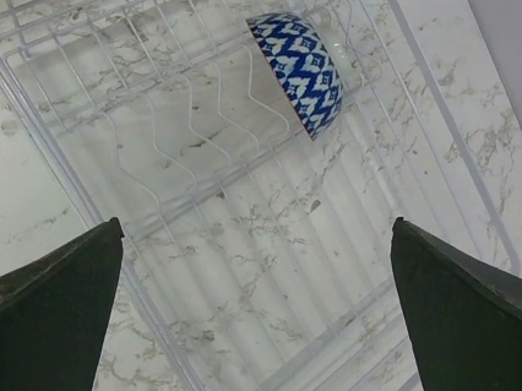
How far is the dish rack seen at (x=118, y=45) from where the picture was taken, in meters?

About 0.420 m.

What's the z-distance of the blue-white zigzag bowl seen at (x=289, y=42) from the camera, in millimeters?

The depth is 353 mm.

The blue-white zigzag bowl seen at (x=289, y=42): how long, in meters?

It measures roughly 0.095 m.

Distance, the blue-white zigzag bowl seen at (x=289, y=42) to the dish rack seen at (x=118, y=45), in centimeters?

Around 16.2 cm.

